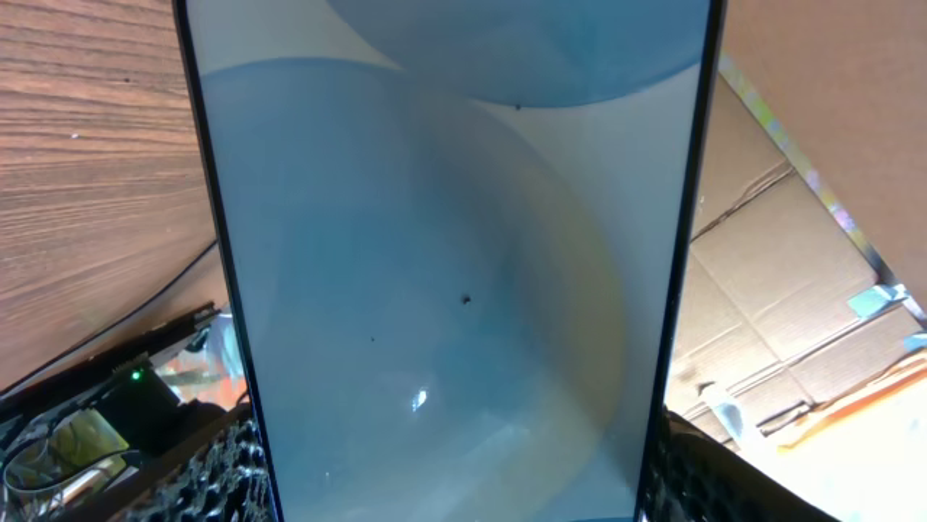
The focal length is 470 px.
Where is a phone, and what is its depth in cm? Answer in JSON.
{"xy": [452, 139], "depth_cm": 6.9}
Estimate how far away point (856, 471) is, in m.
0.894
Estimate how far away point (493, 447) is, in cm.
8.7
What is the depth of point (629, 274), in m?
0.076
